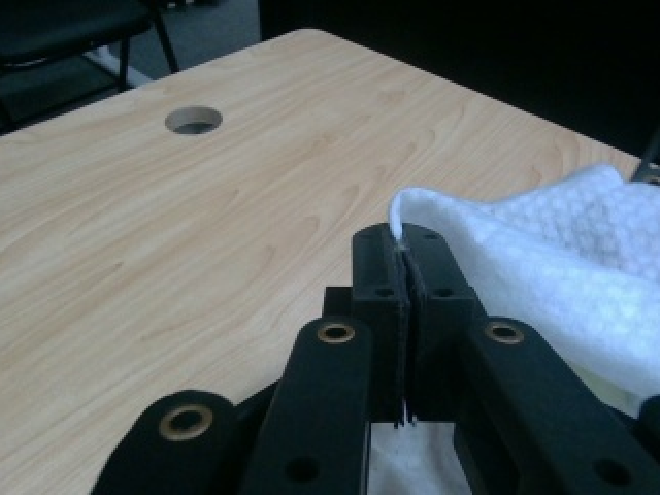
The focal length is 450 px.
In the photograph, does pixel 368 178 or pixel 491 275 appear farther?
pixel 368 178

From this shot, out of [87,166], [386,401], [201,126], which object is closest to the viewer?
[386,401]

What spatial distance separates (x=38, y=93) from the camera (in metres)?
1.514

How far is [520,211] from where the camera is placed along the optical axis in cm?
10.6

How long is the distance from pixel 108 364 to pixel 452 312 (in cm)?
21.8

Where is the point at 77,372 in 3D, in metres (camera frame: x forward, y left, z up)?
(0.235, 0.130, -0.064)

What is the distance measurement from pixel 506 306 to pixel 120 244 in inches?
10.54

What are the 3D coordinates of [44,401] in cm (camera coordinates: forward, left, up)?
(22.4, 14.0, -7.5)

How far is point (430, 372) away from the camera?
80 millimetres

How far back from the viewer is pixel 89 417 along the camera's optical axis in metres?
0.219

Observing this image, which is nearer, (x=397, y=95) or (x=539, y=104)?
(x=397, y=95)

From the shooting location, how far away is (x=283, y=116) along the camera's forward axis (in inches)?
16.50

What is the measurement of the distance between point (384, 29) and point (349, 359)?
1.076 meters

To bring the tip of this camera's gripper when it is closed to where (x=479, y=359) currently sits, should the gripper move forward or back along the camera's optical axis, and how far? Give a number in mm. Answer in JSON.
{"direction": "back", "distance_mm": 45}

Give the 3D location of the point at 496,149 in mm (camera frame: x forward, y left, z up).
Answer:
(401, -152, 90)

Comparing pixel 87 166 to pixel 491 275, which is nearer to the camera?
pixel 491 275

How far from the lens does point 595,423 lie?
0.052 meters

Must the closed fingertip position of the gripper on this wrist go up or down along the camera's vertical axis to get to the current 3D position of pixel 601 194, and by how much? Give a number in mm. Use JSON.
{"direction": "up", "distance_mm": 18}

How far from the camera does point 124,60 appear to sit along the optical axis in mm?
1272

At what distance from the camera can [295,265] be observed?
29.3 centimetres

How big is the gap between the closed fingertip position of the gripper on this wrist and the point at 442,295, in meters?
0.032

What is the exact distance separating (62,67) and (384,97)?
5.368 feet

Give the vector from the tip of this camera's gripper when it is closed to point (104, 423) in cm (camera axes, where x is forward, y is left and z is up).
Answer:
(10.5, 12.4, -7.8)

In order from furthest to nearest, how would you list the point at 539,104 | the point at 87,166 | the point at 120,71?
the point at 120,71
the point at 539,104
the point at 87,166

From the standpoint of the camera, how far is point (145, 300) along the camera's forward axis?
0.882ft

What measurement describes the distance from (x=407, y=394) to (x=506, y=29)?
0.874 meters

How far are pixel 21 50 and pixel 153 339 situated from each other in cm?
90.6
